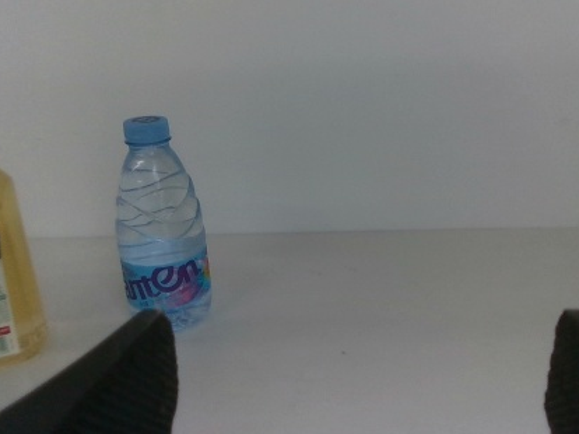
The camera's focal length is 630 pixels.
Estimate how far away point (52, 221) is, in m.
0.681
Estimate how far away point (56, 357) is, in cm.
46.5
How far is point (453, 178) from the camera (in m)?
0.641
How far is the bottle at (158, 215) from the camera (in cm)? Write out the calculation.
Real size ≈ 15.6 cm
Edge pixels: (147, 117), (170, 321)
Apparent size = √((170 - 147)² + (321 - 117)²) = 205 px
Distance = focal length · real size / apparent size = 630 · 15.6 / 205 = 47.9 cm
